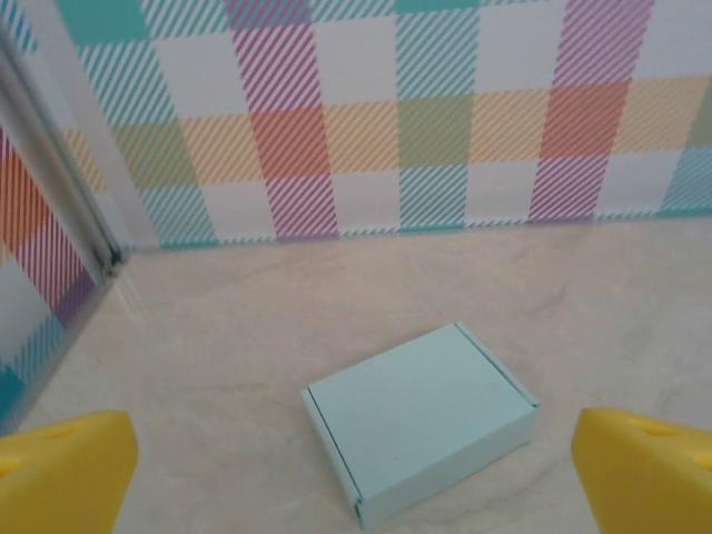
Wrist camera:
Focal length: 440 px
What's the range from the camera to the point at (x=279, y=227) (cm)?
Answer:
roughly 61.1 centimeters
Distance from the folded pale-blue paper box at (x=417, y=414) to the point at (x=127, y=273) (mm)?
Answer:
roughly 431 millimeters
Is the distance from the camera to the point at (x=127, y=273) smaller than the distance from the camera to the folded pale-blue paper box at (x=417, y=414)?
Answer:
no
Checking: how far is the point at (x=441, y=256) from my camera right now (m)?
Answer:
roughly 0.536 meters
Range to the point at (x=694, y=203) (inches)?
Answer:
roughly 22.8 inches
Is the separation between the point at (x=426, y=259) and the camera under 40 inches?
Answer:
yes
